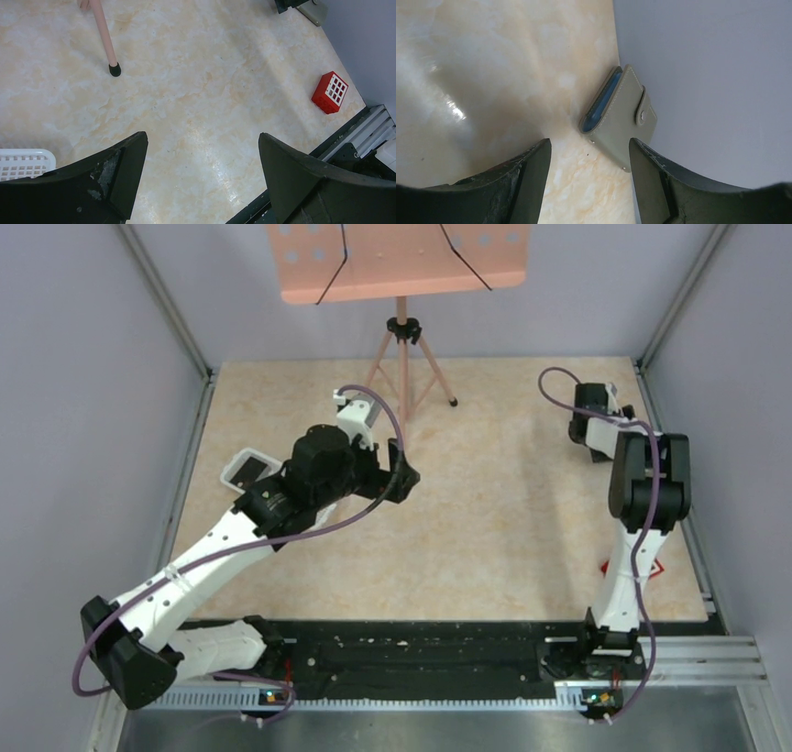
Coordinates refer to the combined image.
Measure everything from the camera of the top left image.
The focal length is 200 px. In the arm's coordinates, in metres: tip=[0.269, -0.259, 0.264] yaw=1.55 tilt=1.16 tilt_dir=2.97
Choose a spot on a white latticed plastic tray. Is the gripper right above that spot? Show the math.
White latticed plastic tray: at (23, 163)
Spot straight below the gripper: (157, 156)
Offset right in the image ≈ -0.202 m
Offset up in the image ≈ -0.016 m
Image right, in the arm's axes = (cos(yaw), sin(yaw)) = (cos(1.55), sin(1.55)) = (0.021, 1.000)
Image up, in the arm's axes = (-sin(yaw), cos(yaw)) = (-1.000, 0.021)
Move = offset right * image right + offset up * image up = -0.202 * (0.021, 1.000) + (-0.016) * (-1.000, 0.021) = (0.012, -0.202) m
New position = tip + move = (0.269, -0.259) + (0.012, -0.202) = (0.281, -0.461) m
Length of the move = sqrt(0.012^2 + (-0.202)^2) = 0.202 m
Lined up (within 0.02 m)? 0.202 >= 0.02, so no
